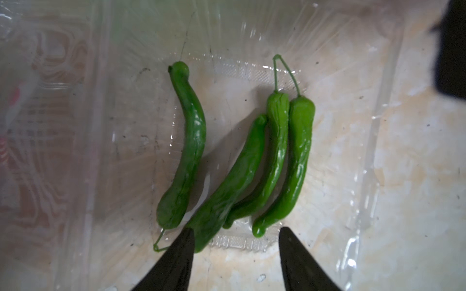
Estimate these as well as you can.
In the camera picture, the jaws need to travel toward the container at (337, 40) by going up.
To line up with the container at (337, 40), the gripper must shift right.
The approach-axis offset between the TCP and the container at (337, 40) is 8.5 cm.
